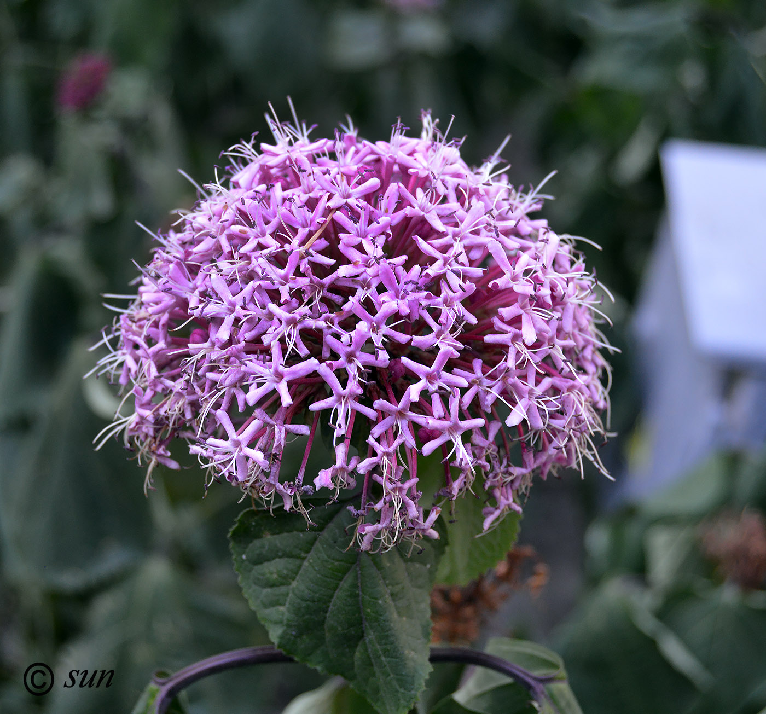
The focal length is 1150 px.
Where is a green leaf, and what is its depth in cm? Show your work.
Pixel: (473, 543)
Opposite edges: (445, 584), (509, 513)
Size in pixels = √((509 - 445)² + (584 - 513)²) = 96 px
Real size ≈ 2.4 cm
Distance = focal length × real size / size in pixels = 1150 × 2.4 / 96 = 28.8 cm
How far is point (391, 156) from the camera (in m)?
0.279
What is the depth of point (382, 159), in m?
0.282
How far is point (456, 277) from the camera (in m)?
0.258
